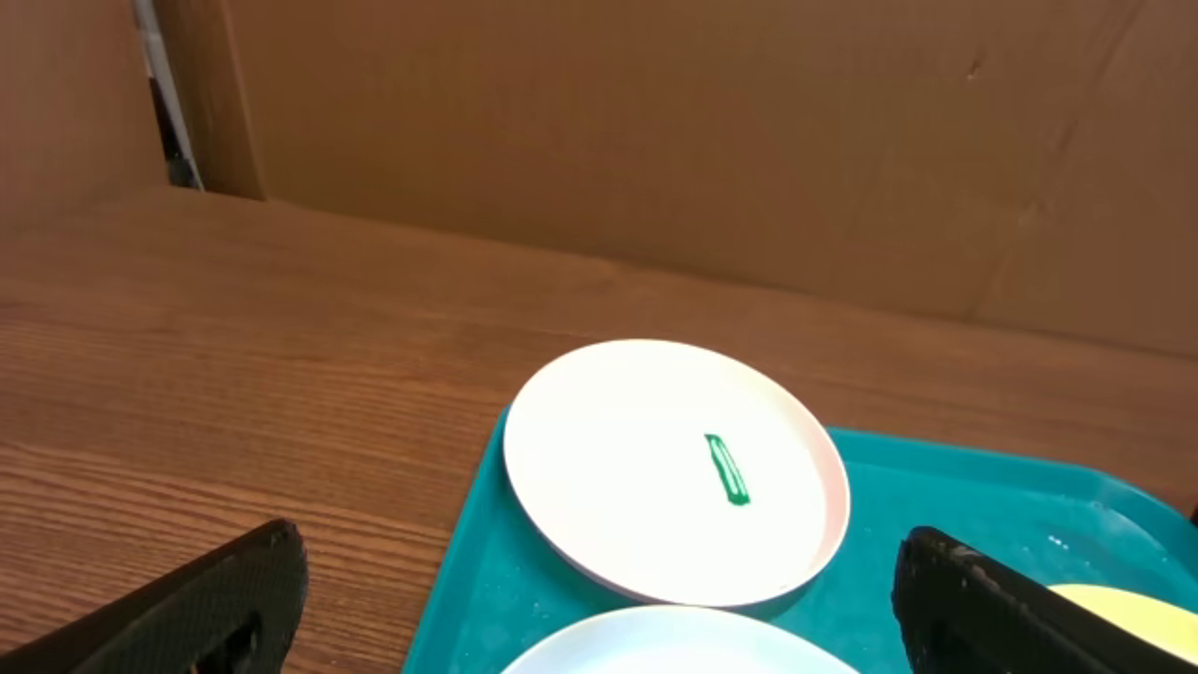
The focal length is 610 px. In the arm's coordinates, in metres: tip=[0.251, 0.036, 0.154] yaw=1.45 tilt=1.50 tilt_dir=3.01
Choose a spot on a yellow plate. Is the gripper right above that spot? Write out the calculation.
Yellow plate: at (1163, 624)
Going straight down, the gripper lands: below the picture
Offset right in the picture ~ 0.292 m
Offset up in the picture ~ 0.115 m
Picture right, in the arm's axes = (cos(yaw), sin(yaw)) = (cos(1.45), sin(1.45)) = (0.121, 0.993)
Picture up, in the arm's axes = (-sin(yaw), cos(yaw)) = (-0.993, 0.121)
Move = offset right * picture right + offset up * picture up = 0.292 * (0.121, 0.993) + 0.115 * (-0.993, 0.121) = (-0.079, 0.304) m
Target = tip + move = (0.251, 0.036) + (-0.079, 0.304) = (0.172, 0.340) m
Length of the move = sqrt((-0.079)**2 + 0.304**2) = 0.314 m
Lined up (within 0.02 m)? 0.314 >= 0.02, so no
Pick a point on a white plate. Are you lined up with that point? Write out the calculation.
White plate: at (622, 412)
Going straight down, the gripper lands: below the picture
Offset right in the picture ~ 0.035 m
Offset up in the picture ~ 0.240 m
Picture right, in the arm's axes = (cos(yaw), sin(yaw)) = (cos(1.45), sin(1.45)) = (0.121, 0.993)
Picture up, in the arm's axes = (-sin(yaw), cos(yaw)) = (-0.993, 0.121)
Move = offset right * picture right + offset up * picture up = 0.035 * (0.121, 0.993) + 0.240 * (-0.993, 0.121) = (-0.234, 0.064) m
Target = tip + move = (0.251, 0.036) + (-0.234, 0.064) = (0.017, 0.100) m
Length of the move = sqrt((-0.234)**2 + 0.064**2) = 0.243 m
Lined up (within 0.02 m)? 0.243 >= 0.02, so no
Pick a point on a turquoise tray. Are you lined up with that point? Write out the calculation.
Turquoise tray: at (1051, 515)
Going straight down, the gripper lands: below the picture
Offset right in the picture ~ 0.296 m
Offset up in the picture ~ 0.194 m
Picture right, in the arm's axes = (cos(yaw), sin(yaw)) = (cos(1.45), sin(1.45)) = (0.121, 0.993)
Picture up, in the arm's axes = (-sin(yaw), cos(yaw)) = (-0.993, 0.121)
Move = offset right * picture right + offset up * picture up = 0.296 * (0.121, 0.993) + 0.194 * (-0.993, 0.121) = (-0.157, 0.317) m
Target = tip + move = (0.251, 0.036) + (-0.157, 0.317) = (0.094, 0.353) m
Length of the move = sqrt((-0.157)**2 + 0.317**2) = 0.354 m
Lined up (within 0.02 m)? 0.354 >= 0.02, so no
